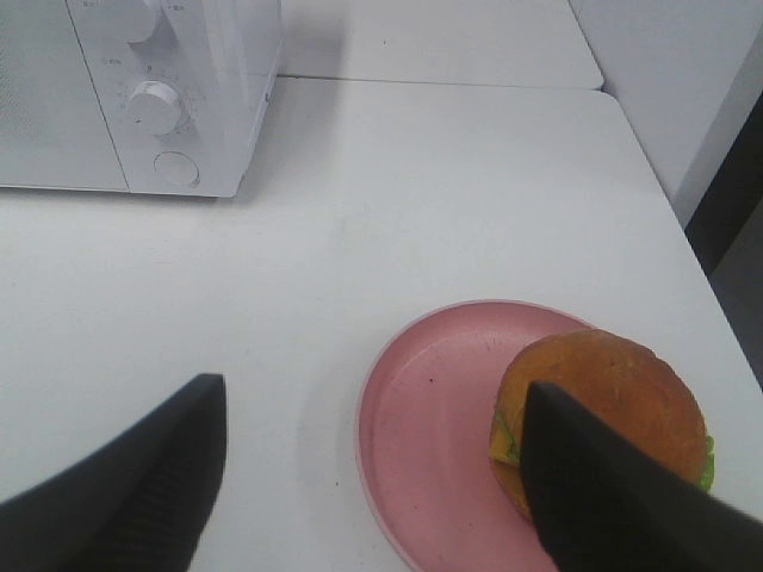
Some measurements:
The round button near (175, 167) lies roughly 43 cm from the fingertips.
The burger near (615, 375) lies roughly 21 cm from the fingertips.
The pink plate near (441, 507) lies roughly 25 cm from the fingertips.
